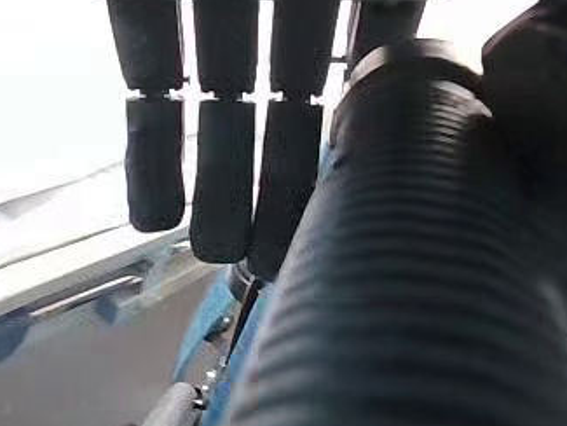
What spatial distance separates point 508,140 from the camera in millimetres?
67

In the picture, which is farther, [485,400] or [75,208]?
[75,208]

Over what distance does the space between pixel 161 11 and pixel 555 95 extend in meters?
0.071

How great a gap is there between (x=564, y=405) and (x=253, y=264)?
0.287 ft

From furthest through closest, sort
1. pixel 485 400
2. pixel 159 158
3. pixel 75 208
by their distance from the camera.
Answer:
1. pixel 75 208
2. pixel 159 158
3. pixel 485 400

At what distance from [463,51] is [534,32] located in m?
0.021

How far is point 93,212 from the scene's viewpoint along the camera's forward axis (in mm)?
447

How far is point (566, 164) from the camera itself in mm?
62

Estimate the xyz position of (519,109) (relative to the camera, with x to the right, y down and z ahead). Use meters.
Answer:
(0.029, -0.013, 0.064)

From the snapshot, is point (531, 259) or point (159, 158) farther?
point (159, 158)

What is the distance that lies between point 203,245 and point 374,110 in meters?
0.069

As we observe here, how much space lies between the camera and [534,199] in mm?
67

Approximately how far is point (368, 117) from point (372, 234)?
0.020 metres

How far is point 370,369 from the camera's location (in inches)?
1.87

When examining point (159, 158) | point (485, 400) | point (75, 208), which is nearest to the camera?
point (485, 400)

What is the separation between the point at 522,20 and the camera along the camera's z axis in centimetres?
6.1

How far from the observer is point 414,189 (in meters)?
0.064

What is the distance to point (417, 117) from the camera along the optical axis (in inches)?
2.69

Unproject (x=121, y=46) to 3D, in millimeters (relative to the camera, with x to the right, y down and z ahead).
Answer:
(-33, -34, 106)

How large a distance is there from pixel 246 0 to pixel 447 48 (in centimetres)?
3.3

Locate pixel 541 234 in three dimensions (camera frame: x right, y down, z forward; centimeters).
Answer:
(3.3, 0.3, 6.7)

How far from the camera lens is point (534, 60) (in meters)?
0.060
